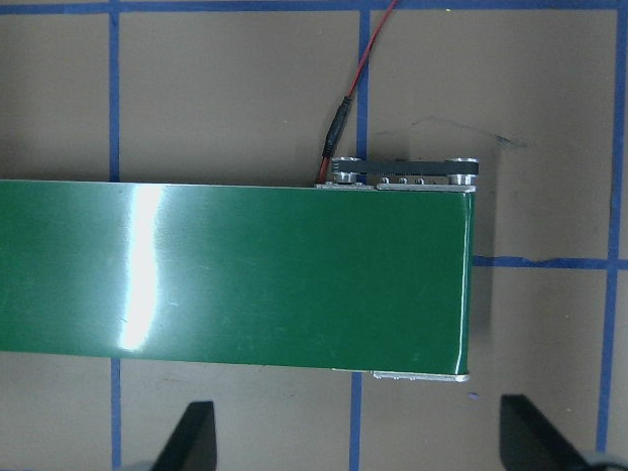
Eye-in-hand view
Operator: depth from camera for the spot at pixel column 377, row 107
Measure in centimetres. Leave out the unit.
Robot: 44.0
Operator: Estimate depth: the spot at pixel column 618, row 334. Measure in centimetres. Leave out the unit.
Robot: 43.8
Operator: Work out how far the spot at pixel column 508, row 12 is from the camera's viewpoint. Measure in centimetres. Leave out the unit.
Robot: 42.5
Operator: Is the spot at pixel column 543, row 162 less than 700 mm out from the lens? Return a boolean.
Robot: True
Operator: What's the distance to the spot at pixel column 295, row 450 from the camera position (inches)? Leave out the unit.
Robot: 18.5
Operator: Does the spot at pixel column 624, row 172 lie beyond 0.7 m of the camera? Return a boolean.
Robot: False
